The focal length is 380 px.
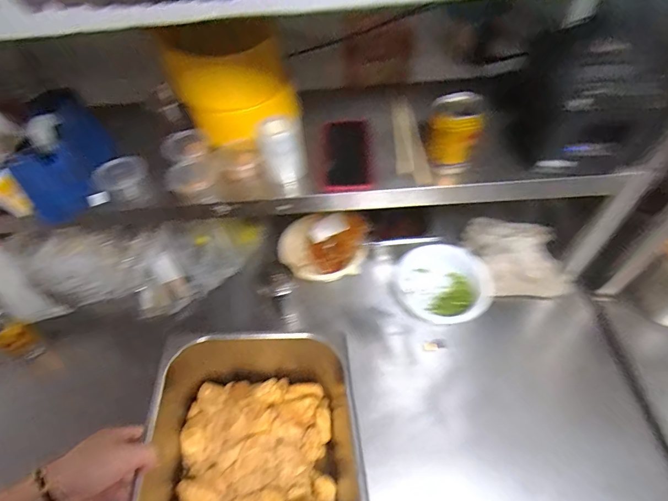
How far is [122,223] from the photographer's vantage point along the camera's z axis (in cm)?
71.3

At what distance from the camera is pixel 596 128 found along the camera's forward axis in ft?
1.73

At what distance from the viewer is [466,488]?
58.0cm

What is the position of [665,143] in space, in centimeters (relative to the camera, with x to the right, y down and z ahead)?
(45.3, -14.6, 52.4)

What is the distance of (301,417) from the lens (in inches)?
23.30

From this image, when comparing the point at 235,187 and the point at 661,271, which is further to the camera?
the point at 661,271

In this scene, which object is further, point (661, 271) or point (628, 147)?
point (661, 271)

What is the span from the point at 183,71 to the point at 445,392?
0.64 m

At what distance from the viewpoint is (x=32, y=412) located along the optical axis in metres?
0.78

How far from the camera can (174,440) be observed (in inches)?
21.60

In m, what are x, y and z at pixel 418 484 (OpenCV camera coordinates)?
(0.129, 0.357, 0.587)

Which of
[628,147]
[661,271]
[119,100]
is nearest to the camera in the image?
[628,147]

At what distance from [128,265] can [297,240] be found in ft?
1.16

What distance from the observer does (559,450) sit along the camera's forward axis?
0.61 metres

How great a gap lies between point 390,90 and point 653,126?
0.47m

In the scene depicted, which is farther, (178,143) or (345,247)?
(345,247)

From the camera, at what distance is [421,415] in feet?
2.10

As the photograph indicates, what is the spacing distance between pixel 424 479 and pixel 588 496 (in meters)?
0.23

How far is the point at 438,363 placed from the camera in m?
0.68

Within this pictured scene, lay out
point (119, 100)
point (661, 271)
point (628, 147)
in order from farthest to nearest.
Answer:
point (661, 271) > point (119, 100) > point (628, 147)

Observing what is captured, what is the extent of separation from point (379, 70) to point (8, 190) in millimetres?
676

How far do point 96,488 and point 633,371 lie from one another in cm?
92.1

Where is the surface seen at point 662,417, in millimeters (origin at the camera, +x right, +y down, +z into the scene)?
(635, 323, 741)
